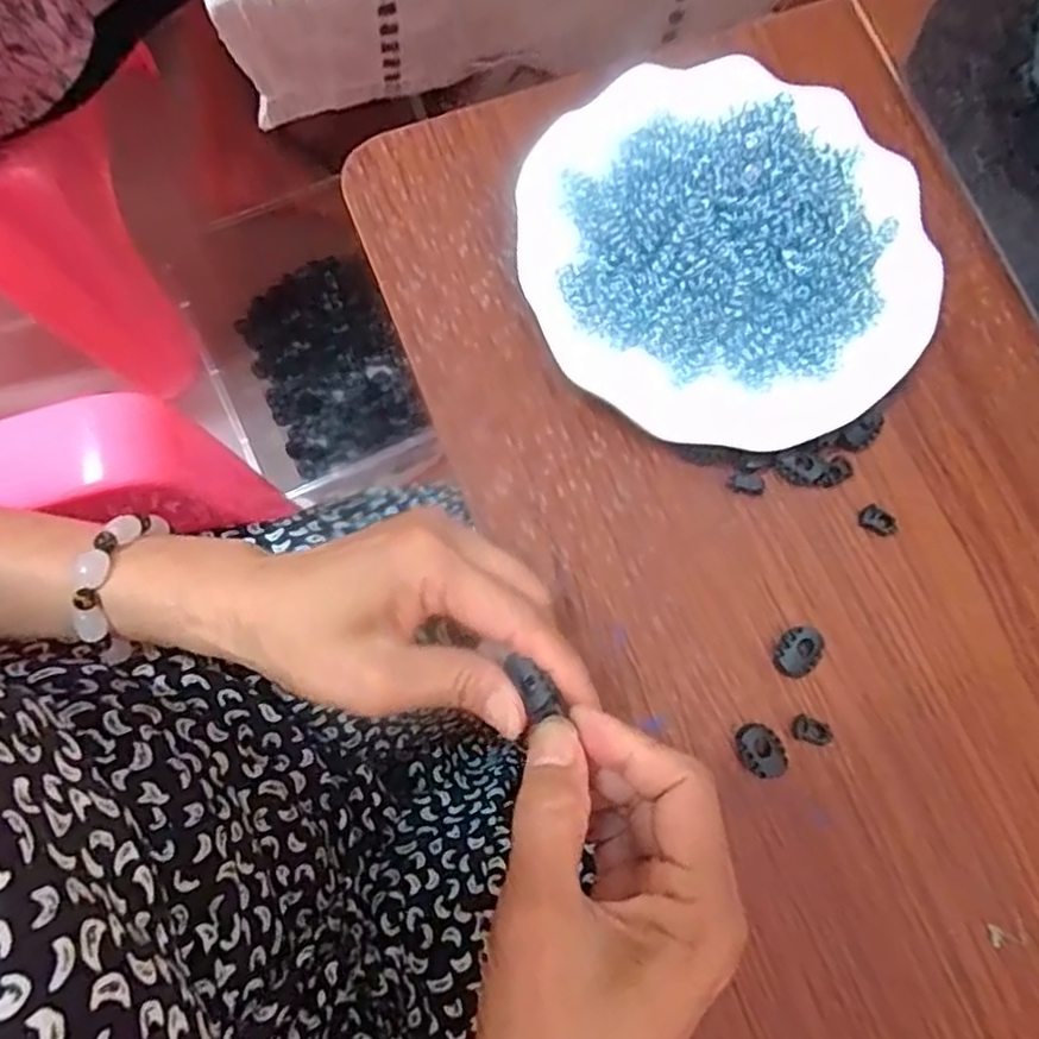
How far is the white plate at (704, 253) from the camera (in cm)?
34.6
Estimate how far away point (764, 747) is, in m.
0.312
